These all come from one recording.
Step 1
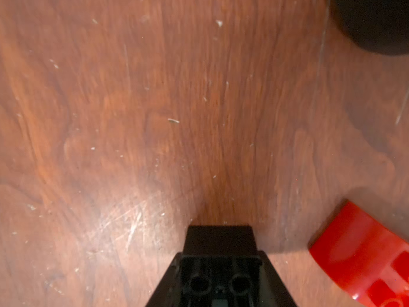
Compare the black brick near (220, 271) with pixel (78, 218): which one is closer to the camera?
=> black brick near (220, 271)
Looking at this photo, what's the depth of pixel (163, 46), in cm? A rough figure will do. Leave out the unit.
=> 8
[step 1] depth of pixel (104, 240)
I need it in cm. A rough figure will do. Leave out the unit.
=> 11
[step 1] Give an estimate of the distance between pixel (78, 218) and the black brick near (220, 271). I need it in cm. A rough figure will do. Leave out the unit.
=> 7
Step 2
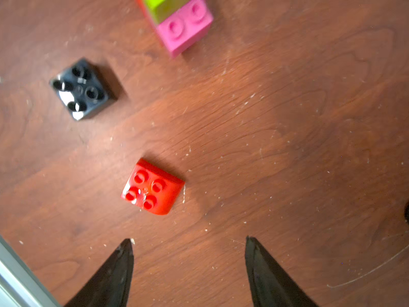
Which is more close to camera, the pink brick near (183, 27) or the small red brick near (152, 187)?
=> pink brick
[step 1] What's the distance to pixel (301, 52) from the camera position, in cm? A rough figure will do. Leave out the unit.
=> 7
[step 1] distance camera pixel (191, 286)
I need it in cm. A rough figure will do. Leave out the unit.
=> 8
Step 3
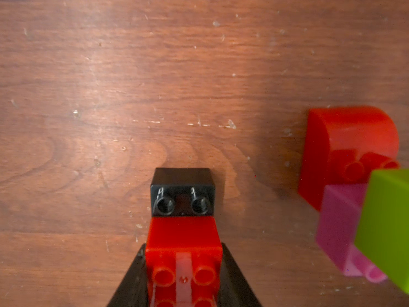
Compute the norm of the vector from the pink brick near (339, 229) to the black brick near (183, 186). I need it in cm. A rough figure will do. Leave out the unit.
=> 7
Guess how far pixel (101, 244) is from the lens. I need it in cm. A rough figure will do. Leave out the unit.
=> 12
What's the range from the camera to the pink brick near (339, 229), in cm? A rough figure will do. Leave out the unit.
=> 8
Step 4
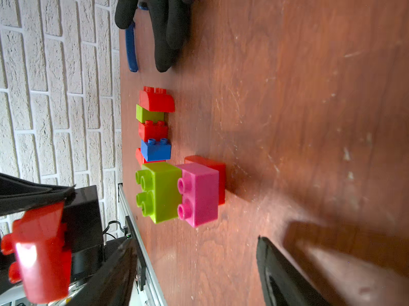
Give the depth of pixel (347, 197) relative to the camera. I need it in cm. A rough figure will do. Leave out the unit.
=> 7
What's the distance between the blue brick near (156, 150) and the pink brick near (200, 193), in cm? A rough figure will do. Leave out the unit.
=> 12
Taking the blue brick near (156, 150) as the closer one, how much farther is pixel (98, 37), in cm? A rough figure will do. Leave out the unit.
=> 35
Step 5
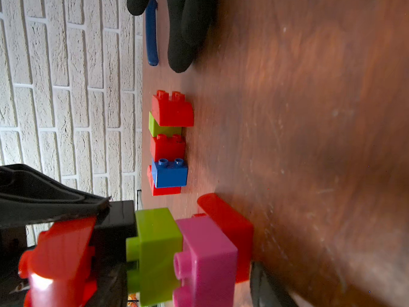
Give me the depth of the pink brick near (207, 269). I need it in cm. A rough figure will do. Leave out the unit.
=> 8
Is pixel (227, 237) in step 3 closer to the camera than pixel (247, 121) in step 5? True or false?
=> False
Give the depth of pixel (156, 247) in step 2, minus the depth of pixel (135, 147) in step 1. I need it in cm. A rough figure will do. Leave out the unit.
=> 9
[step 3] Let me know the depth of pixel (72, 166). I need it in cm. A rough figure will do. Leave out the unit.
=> 10
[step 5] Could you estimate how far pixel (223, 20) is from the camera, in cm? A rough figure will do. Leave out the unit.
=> 13
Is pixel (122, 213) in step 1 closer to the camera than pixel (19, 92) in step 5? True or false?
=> True
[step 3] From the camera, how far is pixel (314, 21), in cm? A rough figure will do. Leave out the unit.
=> 9
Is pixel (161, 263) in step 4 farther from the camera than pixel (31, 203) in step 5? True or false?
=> True
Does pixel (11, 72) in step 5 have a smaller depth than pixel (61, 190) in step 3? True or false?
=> False
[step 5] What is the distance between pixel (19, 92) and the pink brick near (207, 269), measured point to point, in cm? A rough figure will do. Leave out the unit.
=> 70
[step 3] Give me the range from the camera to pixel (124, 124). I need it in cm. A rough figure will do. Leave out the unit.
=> 9
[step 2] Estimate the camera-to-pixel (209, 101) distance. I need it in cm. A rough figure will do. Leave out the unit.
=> 15
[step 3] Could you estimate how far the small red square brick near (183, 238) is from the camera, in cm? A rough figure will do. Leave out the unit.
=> 8
